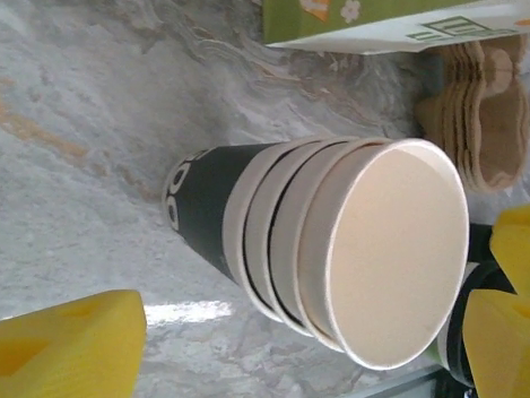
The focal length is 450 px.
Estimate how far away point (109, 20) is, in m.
0.247
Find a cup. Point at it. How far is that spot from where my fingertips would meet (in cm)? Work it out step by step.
Where the fingertips would meet: pixel (304, 314), depth ≈ 9.3 cm
Cup: pixel (384, 236), depth ≈ 20.5 cm
Ahead = object depth − fingertip depth = 20.5 − 9.3 = 11.2 cm
Right of the fingertips ≈ 3.9 cm
Down from the fingertips ≈ 0.6 cm
Straight-line distance = √(ahead² + right² + down²) = √(11.2² + 3.9² + 0.6²) = 11.9 cm
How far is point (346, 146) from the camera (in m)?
0.169
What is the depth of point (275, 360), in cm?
33.8
